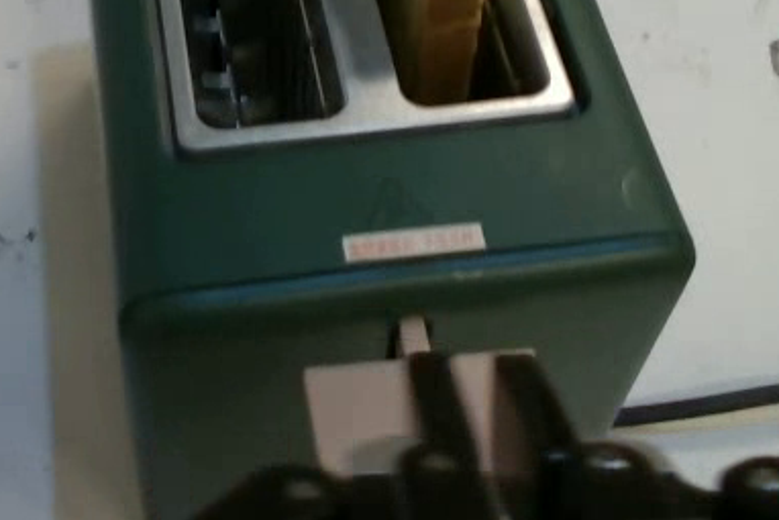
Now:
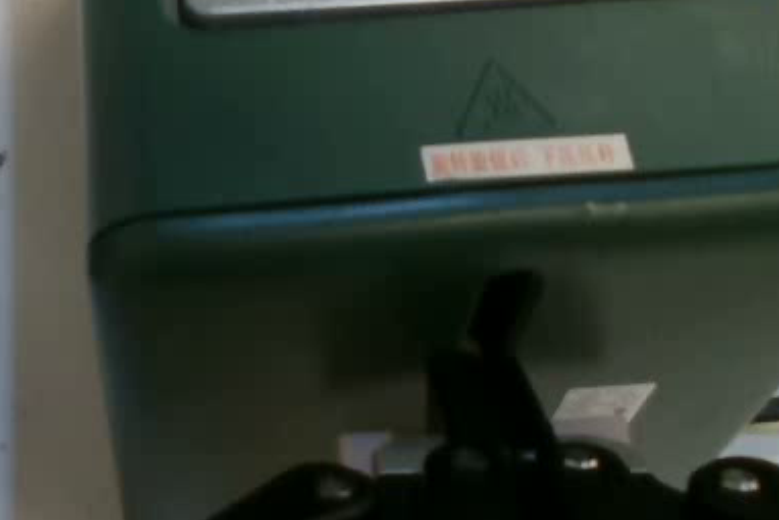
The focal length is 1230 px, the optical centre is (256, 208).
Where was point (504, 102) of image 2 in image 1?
[399, 204]
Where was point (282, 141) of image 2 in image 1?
[248, 237]
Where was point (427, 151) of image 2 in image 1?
[346, 240]
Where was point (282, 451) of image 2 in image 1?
[261, 455]
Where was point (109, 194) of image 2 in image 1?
[132, 278]
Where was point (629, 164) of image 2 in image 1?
[482, 244]
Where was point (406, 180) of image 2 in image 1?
[333, 261]
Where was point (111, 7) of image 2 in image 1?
[127, 146]
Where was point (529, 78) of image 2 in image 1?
[416, 186]
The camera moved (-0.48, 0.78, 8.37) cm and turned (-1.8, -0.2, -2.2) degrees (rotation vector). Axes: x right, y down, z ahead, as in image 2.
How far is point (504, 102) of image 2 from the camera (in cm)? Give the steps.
Match in image 1: (399, 204)
Lens distortion: small
Without the rotation = (399, 204) rotated by (1.8, 0.2, 2.2) degrees = (404, 171)
Shift in x = 404 - 504 = -100 px
Pixels from centre = 404 - 256 = 148 px
Depth = (focal length · move right - pixels from centre · move ahead) / shift = (1230 · (-0.48) - 148 · 8.37) / (-100) = (-590.4 - 1238.76) / (-100) = -1829.16 / (-100) = 18.3 cm
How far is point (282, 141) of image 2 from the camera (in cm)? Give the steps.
Match in image 1: (248, 237)
Lens distortion: small
Without the rotation = (248, 237) rotated by (1.8, 0.2, 2.2) degrees = (252, 198)
Shift in y = 198 - 141 = 57 px
Pixels from centre = 198 - 208 = -10 px
Depth = (focal length · move down - pixels from centre · move ahead) / shift = (1230 · 0.78 - (-10) · 8.37) / 57 = (959.4 - (-83.7)) / 57 = 1043.1 / 57 = 18.3 cm
